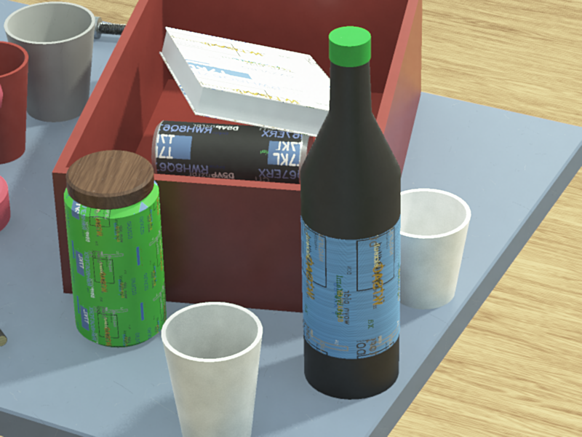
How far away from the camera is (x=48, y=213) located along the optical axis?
1883mm

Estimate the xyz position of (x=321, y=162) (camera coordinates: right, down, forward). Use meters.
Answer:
(0.022, -0.042, 1.549)

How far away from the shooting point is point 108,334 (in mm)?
1696

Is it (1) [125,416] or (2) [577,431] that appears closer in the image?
(1) [125,416]

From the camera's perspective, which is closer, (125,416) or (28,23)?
(125,416)

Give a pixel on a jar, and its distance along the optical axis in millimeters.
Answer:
[115, 248], 1650 millimeters

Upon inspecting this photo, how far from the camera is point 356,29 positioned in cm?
152.2

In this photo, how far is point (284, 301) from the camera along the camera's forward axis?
174.2 centimetres

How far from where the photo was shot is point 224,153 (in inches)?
70.25

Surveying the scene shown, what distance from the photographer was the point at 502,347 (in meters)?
2.957

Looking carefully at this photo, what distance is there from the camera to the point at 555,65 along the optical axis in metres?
3.644

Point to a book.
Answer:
(248, 82)

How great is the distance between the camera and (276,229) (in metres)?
1.704

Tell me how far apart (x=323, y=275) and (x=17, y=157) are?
1.564 feet

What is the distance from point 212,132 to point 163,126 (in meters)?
0.045

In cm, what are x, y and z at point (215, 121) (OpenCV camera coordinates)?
(-7.2, -9.2, 200.7)

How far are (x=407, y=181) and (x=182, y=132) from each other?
23.6 cm

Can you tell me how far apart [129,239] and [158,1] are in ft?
1.393

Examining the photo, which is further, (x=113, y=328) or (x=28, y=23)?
(x=28, y=23)
